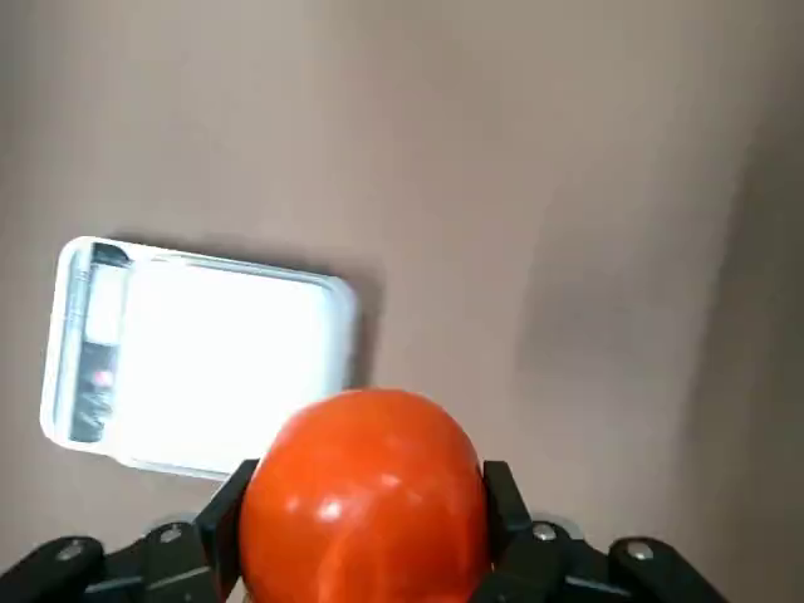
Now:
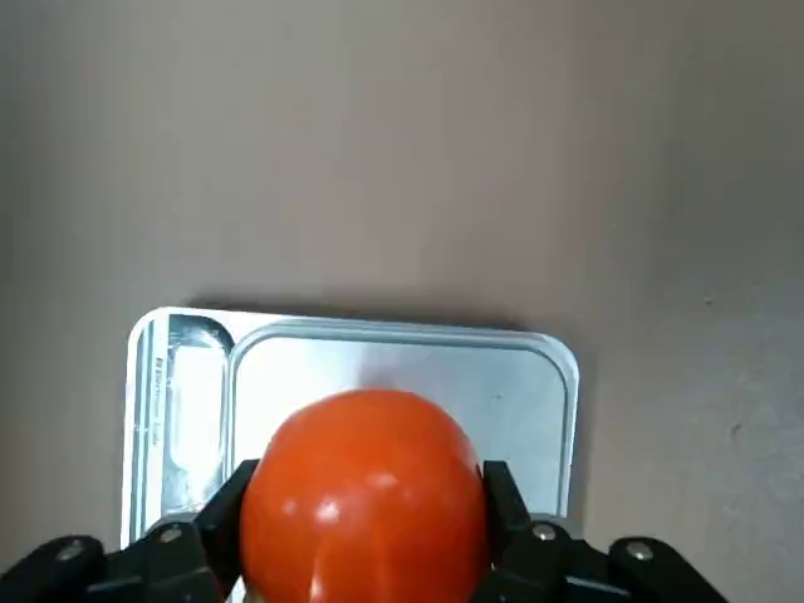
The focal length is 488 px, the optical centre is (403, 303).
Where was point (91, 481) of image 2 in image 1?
[31, 355]
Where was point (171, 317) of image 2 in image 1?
[94, 244]
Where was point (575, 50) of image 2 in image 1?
[387, 91]
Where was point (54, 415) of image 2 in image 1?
[9, 307]
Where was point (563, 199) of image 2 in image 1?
[370, 191]
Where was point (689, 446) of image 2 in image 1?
[444, 368]
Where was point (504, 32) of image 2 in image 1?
[340, 73]
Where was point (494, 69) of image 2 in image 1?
[331, 98]
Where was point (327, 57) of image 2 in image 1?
[218, 78]
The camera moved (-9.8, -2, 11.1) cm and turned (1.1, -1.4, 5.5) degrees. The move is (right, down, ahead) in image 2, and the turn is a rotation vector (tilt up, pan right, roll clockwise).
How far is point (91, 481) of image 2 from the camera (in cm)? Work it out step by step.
In image 1: (31, 355)
Lens distortion: small
With the camera's turn undone = (31, 355) rotated by (-1.1, 1.4, -5.5) degrees = (55, 398)
Shift in y = 398 - 481 = -83 px
Pixels from centre = 398 - 303 = 95 px
Depth = (focal length · move down - pixels from centre · move ahead) / shift = (488 · (-2) - 95 · 11.1) / (-83) = (-976 - 1054.5) / (-83) = -2030.5 / (-83) = 24.5 cm
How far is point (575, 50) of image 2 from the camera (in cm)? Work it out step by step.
In image 1: (387, 91)
Lens distortion: small
With the camera's turn undone = (387, 91) rotated by (-1.1, 1.4, -5.5) degrees = (379, 104)
Shift in x = 379 - 575 = -196 px
Pixels from centre = 379 - 403 = -24 px
Depth = (focal length · move right - pixels from centre · move ahead) / shift = (488 · (-9.8) - (-24) · 11.1) / (-196) = (-4782.4 - (-266.4)) / (-196) = -4516 / (-196) = 23.0 cm
